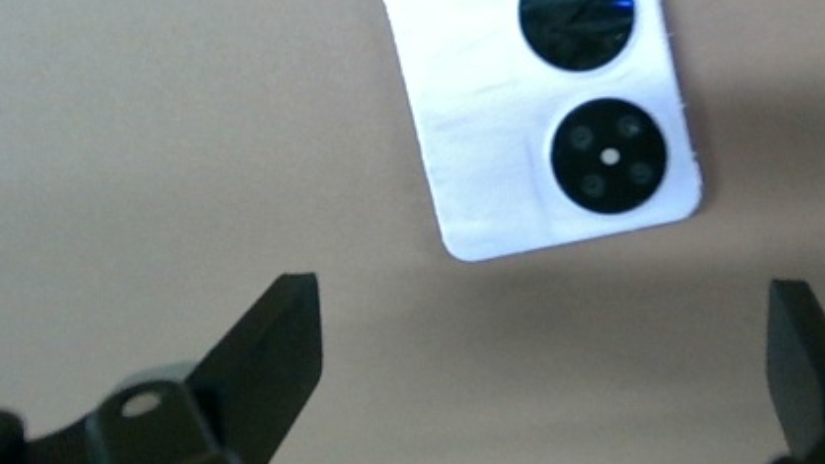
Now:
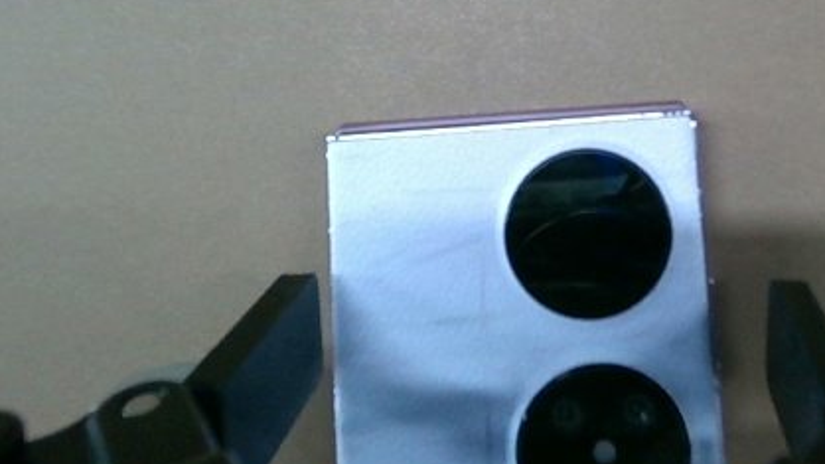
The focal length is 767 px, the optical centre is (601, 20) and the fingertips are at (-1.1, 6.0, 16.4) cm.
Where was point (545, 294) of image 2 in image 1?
[554, 58]
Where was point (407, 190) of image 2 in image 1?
[445, 2]
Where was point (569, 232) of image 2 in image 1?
[563, 13]
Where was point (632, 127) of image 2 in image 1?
out of view
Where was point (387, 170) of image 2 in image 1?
out of view
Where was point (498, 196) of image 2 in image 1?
out of view
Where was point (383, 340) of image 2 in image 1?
[447, 107]
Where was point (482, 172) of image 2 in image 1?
out of view
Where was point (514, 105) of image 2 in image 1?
out of view
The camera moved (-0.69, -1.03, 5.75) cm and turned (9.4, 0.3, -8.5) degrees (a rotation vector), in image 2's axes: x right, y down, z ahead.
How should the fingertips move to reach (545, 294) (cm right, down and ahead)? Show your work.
In image 1: (554, 58)
Lens distortion: small
Without the rotation = (554, 58) rotated by (-9.4, -0.3, 8.5) degrees = (534, 178)
Parallax in y = 178 - 294 = -116 px
Pixels from centre = 178 - 20 = 158 px
Depth = (focal length * move down - pixels from centre * move ahead) / parallax = (767 * (-1.03) - 158 * 5.75) / (-116) = (-790.01 - 908.5) / (-116) = -1698.51 / (-116) = 14.6 cm
Right of the camera = (x - centre x) * depth / focal length = (545 - 601) * 14.6 / 767 = -1.1 cm
Down from the camera = (y - centre y) * depth / focal length = (294 - 20) * 14.6 / 767 = 5.2 cm
From the fingertips = (right, down, depth) - fingertips = (-1.1, 5.2, 14.6) - (-1.1, 6.0, 16.4) = (0.0, -0.8, -1.8) cm
Between the fingers? yes
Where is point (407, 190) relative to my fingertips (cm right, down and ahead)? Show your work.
In image 1: (445, 2)
Lens distortion: small
Without the rotation = (445, 2) rotated by (-9.4, -0.3, 8.5) degrees = (435, 105)
Parallax in y = 105 - 190 = -85 px
Pixels from centre = 105 - 20 = 85 px
Depth = (focal length * move down - pixels from centre * move ahead) / parallax = (767 * (-1.03) - 85 * 5.75) / (-85) = (-790.01 - 488.75) / (-85) = -1278.76 / (-85) = 15.0 cm
Right of the camera = (x - centre x) * depth / focal length = (407 - 601) * 15.0 / 767 = -3.8 cm
Down from the camera = (y - centre y) * depth / focal length = (190 - 20) * 15.0 / 767 = 3.3 cm
From the fingertips = (right, down, depth) - fingertips = (-3.8, 3.3, 15.0) - (-1.1, 6.0, 16.4) = (-2.7, -2.7, -1.4) cm
Between the fingers? no
